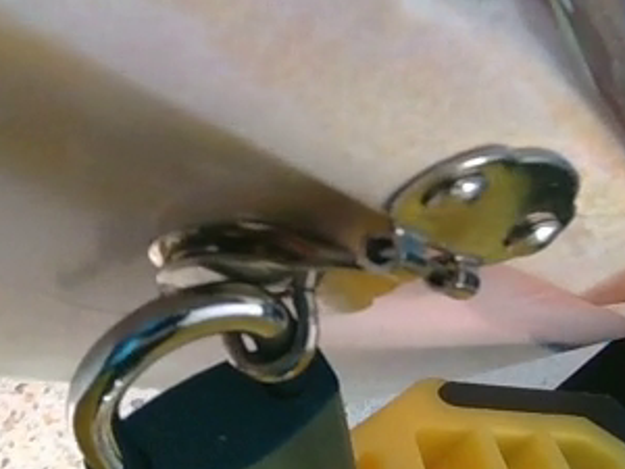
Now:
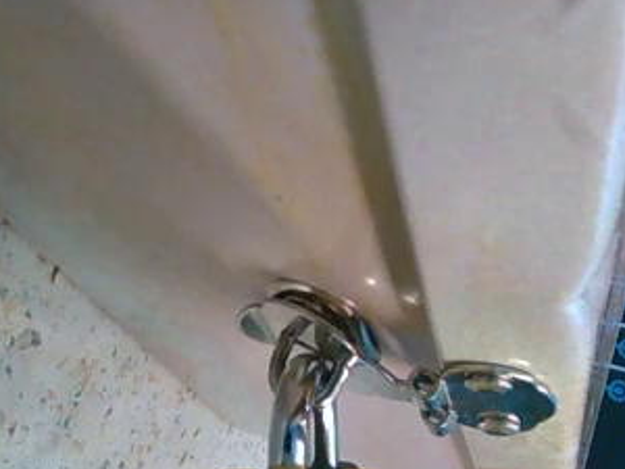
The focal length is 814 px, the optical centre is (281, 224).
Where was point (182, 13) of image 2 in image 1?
out of view
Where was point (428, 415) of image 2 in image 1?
moved
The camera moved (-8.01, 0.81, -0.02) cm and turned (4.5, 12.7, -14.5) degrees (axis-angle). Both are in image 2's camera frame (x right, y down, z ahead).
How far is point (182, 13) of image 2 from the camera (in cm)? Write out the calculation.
In image 1: out of view, so can't triangulate
Estimated depth ≈ 5.9 cm
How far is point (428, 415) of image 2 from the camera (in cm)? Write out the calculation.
In image 1: it moved, so can't triangulate
Estimated depth ≈ 10.7 cm
